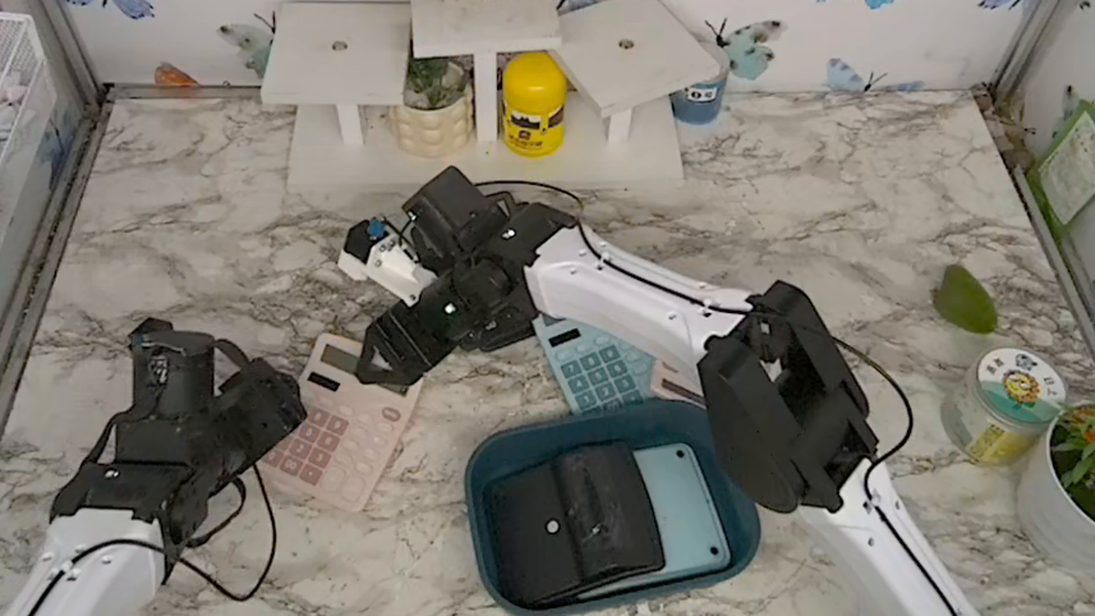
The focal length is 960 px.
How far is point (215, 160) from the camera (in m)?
1.17
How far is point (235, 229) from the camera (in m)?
1.10
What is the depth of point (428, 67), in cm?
111.4
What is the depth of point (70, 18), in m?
1.18
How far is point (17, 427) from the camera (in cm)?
94.9
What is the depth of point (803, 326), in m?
0.63
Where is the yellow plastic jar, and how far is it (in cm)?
(534, 87), 107.2 cm
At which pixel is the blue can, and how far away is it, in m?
(700, 104), 1.168 m
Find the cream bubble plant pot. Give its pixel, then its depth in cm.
(435, 116), 110.0 cm
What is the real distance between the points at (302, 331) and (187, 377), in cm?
33.7
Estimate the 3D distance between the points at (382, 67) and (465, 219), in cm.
28.8
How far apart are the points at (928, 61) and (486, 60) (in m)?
0.58
